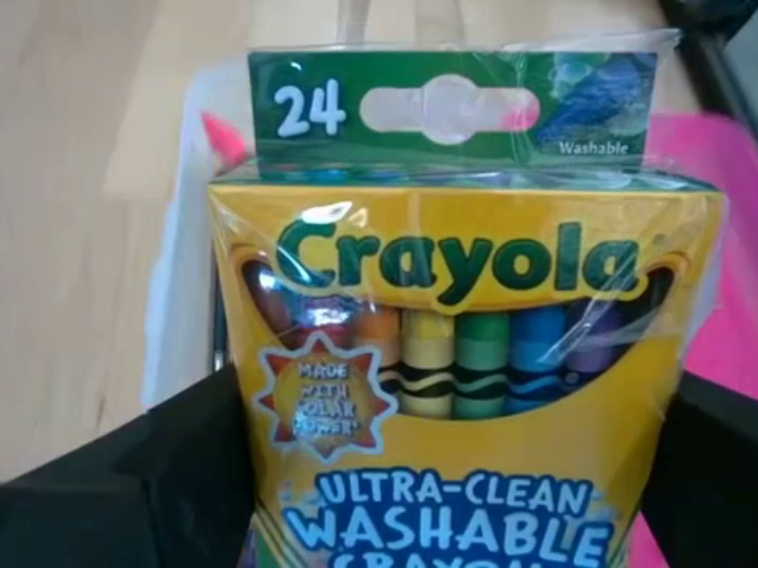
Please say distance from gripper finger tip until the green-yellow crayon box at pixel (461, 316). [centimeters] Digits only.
4
